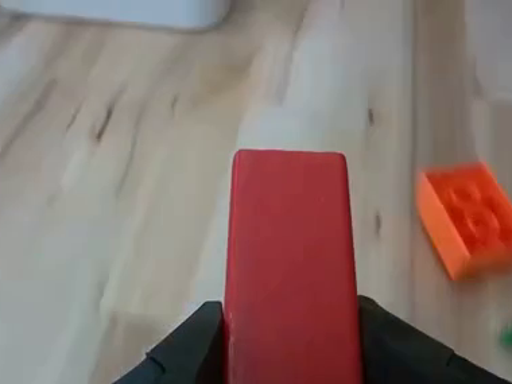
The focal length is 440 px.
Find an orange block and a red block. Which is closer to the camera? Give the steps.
Orange block: pixel (483, 237), depth ≈ 18.3 cm
Red block: pixel (290, 301), depth ≈ 9.3 cm
Depths: 9.3 < 18.3
Closer: red block
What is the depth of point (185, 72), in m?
0.280
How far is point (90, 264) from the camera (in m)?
0.206
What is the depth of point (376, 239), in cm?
20.9
